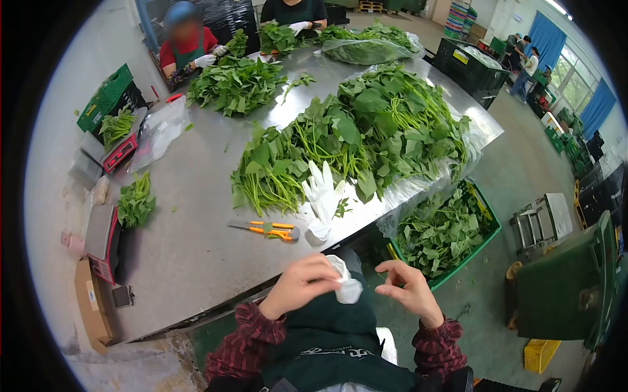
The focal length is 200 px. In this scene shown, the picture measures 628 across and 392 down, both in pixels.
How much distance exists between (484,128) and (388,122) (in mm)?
652

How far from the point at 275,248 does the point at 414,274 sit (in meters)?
0.347

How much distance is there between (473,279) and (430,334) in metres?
1.409

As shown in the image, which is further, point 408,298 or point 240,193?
point 240,193

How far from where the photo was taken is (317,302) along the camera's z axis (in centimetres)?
50.6

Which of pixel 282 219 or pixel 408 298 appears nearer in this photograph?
pixel 408 298

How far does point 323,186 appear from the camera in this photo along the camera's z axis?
1.773 feet

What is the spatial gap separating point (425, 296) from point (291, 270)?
0.224 metres

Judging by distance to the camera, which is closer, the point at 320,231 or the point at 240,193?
the point at 320,231

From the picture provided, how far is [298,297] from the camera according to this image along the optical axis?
278mm

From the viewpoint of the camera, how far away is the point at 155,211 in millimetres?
538

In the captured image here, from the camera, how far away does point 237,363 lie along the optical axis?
240 mm

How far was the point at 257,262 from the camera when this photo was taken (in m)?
0.484

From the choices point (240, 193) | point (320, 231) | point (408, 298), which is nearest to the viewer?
point (408, 298)

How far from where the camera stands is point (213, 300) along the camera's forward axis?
1.418 ft

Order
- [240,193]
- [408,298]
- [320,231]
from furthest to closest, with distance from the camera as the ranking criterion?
1. [240,193]
2. [320,231]
3. [408,298]

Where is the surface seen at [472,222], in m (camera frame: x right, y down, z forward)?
(0.697, 0.080, 0.817)

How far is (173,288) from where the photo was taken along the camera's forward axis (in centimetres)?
43.3

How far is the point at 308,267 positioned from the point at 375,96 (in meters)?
0.487

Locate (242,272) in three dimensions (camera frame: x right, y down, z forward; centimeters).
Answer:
(-23.3, 17.4, 46.9)

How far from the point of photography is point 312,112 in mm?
564

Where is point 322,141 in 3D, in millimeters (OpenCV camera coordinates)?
(-25, -182, 543)

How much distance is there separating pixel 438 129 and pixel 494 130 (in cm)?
62.1
